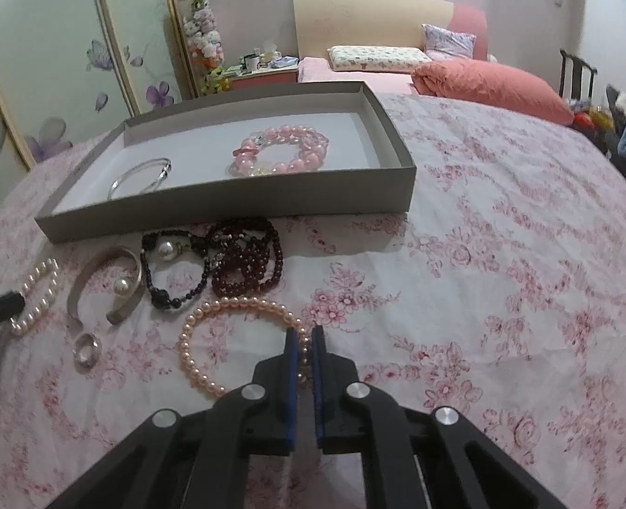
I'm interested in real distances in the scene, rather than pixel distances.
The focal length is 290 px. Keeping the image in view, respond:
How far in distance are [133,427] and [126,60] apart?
5.752 ft

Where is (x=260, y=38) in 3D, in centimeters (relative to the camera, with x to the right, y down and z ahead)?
(-37.3, -161.2, 166.7)

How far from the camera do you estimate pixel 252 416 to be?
0.069 meters

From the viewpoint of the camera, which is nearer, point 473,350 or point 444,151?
point 473,350

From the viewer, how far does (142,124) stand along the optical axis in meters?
0.311

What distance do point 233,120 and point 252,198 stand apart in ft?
0.637

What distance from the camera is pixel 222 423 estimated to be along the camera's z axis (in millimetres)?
62

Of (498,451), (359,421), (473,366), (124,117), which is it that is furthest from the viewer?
(124,117)

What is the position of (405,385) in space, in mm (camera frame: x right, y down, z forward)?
(40, 56, 111)

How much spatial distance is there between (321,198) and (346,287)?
0.188 ft

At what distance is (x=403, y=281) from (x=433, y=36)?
86.73 inches

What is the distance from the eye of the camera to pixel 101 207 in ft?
0.550

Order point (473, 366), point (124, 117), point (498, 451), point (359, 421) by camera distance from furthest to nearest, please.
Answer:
1. point (124, 117)
2. point (473, 366)
3. point (359, 421)
4. point (498, 451)

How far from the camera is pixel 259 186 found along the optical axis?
163 mm

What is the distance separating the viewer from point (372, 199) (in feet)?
0.567

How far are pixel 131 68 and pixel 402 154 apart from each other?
1733mm

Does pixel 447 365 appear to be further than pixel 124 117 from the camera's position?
No

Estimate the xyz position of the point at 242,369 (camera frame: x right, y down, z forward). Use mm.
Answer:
(-32, 52, 121)

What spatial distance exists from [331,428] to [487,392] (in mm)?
84

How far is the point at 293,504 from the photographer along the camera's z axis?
80 millimetres

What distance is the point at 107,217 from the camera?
175 mm

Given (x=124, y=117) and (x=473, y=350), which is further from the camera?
(x=124, y=117)

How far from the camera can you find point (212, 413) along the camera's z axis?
6.5 centimetres
